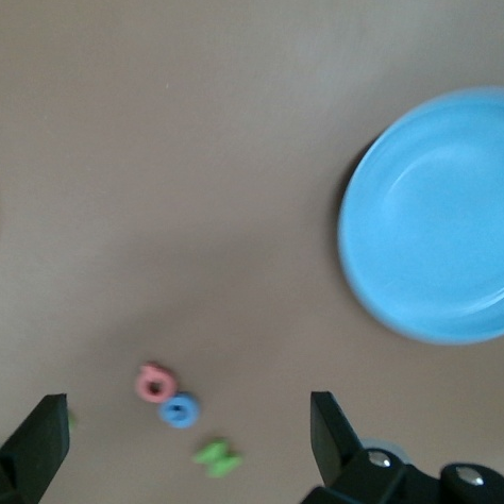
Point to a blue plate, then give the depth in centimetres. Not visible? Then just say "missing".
(453, 217), 34.4 cm
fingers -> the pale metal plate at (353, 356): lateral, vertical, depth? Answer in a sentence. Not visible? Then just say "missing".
missing
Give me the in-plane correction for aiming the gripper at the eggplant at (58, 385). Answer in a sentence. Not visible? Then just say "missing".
missing
